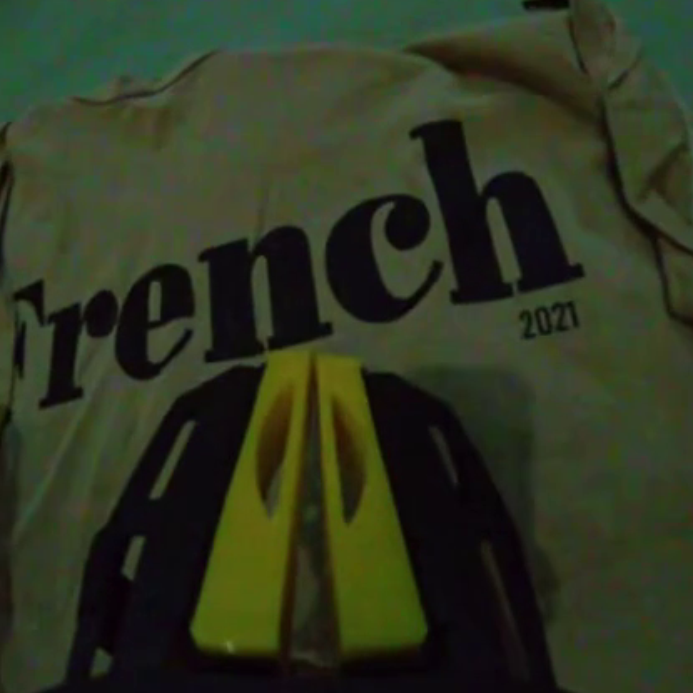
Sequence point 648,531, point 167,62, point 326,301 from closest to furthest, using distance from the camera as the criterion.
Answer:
point 648,531
point 326,301
point 167,62

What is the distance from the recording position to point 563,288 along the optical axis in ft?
0.808

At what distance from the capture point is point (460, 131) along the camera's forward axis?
11.16 inches

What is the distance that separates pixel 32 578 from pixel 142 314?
0.684 ft

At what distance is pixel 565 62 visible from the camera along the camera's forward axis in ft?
0.824

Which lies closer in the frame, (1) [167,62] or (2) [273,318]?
(2) [273,318]

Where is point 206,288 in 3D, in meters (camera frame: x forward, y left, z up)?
(0.301, 0.093, 0.040)

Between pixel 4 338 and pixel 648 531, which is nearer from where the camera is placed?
pixel 648 531

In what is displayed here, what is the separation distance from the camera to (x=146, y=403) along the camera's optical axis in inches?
11.28

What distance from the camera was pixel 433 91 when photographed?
0.295m

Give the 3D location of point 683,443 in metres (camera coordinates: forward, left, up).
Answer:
(0.208, -0.179, -0.048)

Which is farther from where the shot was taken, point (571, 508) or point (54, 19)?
point (54, 19)

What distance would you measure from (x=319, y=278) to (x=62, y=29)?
2.006 feet

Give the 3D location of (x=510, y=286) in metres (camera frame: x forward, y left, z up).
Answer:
(0.255, -0.092, 0.035)

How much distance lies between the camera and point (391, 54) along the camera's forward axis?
0.310 metres

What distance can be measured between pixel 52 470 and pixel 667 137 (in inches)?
18.11

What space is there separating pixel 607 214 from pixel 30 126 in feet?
1.650

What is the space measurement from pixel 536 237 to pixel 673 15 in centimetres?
29.8

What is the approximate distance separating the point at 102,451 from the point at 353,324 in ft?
0.612

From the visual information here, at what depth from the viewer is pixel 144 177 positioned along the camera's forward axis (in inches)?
13.58

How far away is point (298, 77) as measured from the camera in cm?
32.7

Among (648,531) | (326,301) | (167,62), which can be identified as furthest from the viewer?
(167,62)

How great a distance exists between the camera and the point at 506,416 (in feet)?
0.773
